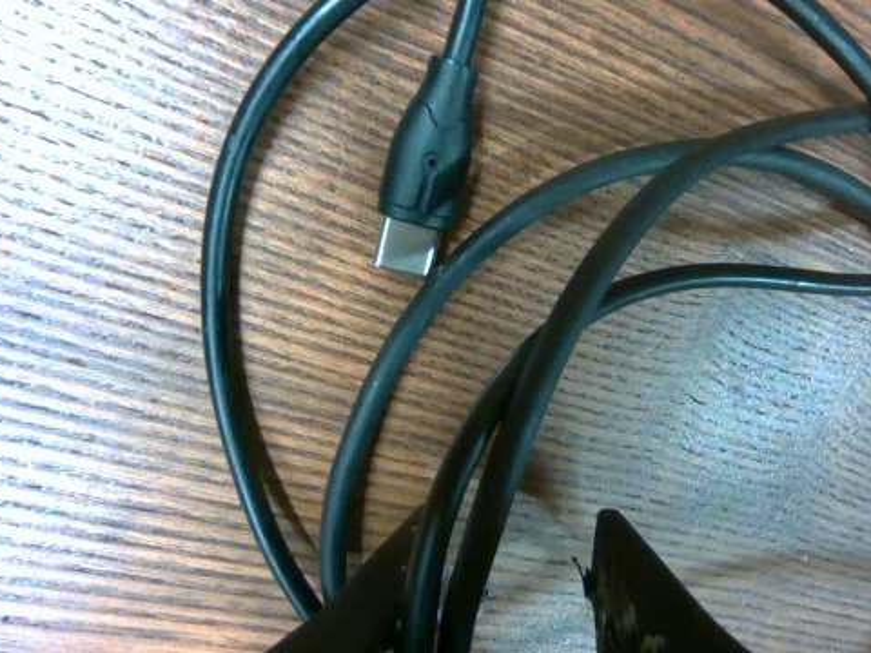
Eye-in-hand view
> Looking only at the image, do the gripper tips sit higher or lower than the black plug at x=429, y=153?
lower
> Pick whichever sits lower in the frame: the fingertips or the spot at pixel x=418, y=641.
the spot at pixel x=418, y=641
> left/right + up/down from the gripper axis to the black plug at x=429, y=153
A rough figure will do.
left 0.01 m and up 0.06 m
